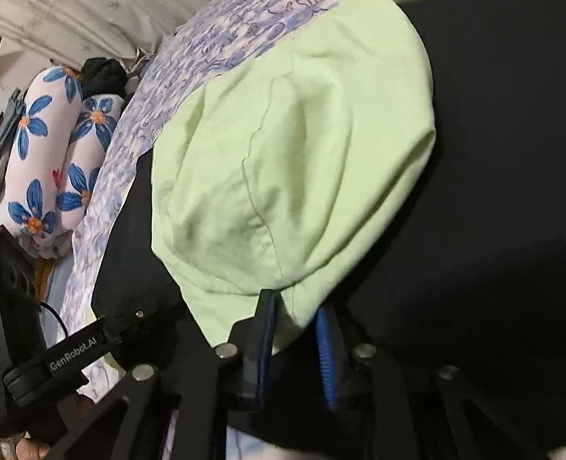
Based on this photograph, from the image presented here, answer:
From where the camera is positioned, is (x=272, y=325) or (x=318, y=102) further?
(x=318, y=102)

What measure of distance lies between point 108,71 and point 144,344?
1.242 m

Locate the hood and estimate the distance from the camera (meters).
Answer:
(294,151), 0.113 meters

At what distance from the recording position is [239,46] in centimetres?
36.2

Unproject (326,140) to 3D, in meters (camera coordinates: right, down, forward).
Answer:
(0.019, -0.039, 0.115)

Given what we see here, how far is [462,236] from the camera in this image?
0.297 ft

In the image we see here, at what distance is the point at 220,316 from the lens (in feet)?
0.451

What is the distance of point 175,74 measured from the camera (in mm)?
559

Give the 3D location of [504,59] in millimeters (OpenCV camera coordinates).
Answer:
(119, -93, 91)

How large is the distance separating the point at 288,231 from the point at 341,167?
3.4cm

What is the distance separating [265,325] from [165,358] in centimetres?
12.7

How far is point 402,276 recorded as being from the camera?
10.1 cm

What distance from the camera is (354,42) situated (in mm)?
132

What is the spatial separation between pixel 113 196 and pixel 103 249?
144 mm

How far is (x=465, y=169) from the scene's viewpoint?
0.317ft

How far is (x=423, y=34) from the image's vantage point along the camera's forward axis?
0.128 metres

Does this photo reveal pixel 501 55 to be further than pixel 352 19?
No
